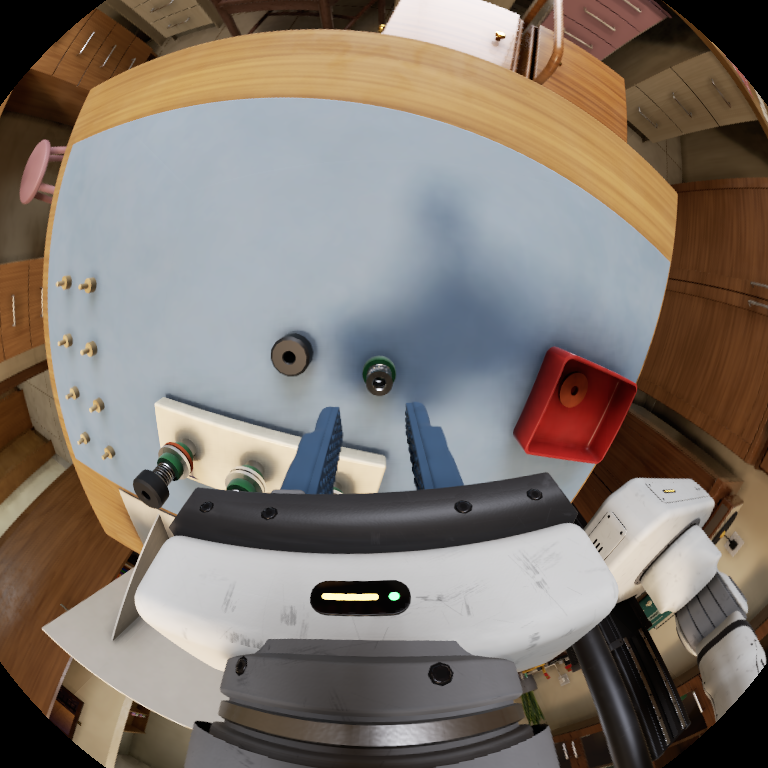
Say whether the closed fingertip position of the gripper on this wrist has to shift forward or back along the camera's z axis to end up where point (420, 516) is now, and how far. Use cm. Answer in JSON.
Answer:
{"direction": "back", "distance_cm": 9.8}

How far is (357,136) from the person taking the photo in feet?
0.495

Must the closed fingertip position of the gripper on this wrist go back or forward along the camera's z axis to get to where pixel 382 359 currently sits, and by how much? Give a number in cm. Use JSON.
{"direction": "forward", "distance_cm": 4.3}

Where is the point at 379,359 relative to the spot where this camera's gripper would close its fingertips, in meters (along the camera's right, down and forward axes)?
(0.003, -0.038, 0.042)

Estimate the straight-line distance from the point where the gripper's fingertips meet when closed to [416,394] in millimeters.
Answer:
71

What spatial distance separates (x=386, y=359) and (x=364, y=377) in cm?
2.1

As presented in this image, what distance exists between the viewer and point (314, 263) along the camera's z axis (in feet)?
0.611

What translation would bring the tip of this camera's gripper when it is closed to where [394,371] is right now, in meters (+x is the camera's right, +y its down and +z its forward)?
(0.014, -0.030, 0.046)

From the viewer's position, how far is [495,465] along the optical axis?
0.254 metres

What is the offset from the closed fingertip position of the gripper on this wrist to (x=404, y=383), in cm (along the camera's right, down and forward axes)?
(2.2, -2.1, 5.8)

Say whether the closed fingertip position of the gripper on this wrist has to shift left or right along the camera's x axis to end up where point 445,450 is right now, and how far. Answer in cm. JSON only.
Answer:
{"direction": "right", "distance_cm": 3.1}

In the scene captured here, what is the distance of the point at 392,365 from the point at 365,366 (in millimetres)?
20

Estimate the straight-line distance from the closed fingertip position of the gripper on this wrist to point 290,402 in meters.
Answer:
0.094

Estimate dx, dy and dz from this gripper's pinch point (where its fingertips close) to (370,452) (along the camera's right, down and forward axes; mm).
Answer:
(-6, 39, 81)

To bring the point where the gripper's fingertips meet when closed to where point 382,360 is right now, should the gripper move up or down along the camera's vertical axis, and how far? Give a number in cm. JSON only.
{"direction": "up", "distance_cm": 3.7}

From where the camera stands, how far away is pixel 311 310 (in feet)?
0.651

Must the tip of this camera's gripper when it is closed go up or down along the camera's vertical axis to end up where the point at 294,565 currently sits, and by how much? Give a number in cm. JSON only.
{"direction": "down", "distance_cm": 1.8}

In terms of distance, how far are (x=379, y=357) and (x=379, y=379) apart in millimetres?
17

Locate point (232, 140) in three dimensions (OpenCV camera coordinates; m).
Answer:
(-0.119, -0.191, 0.143)

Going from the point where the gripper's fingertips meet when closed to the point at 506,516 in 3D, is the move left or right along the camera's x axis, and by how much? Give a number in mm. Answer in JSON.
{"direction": "right", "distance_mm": 36}
